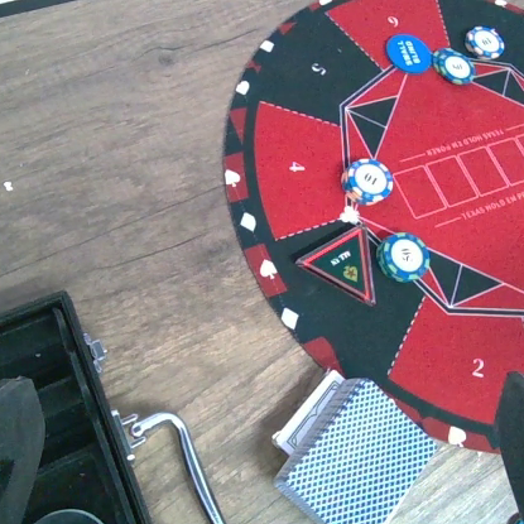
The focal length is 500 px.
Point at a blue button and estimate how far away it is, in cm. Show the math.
Pixel: (408, 52)
Endpoints: (392, 37), (425, 70)
Size in pixels = √((425 - 392)² + (70 - 37)²) = 47 px
Actual size ≈ 4.9 cm
Depth = focal length × actual size / size in pixels = 500 × 4.9 / 47 = 52.1 cm
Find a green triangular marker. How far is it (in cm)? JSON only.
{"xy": [341, 260], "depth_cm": 40.1}
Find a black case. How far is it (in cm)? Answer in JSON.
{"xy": [35, 342], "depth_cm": 32.4}
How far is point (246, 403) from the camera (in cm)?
35.1
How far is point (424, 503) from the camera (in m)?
0.35
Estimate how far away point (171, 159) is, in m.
0.41
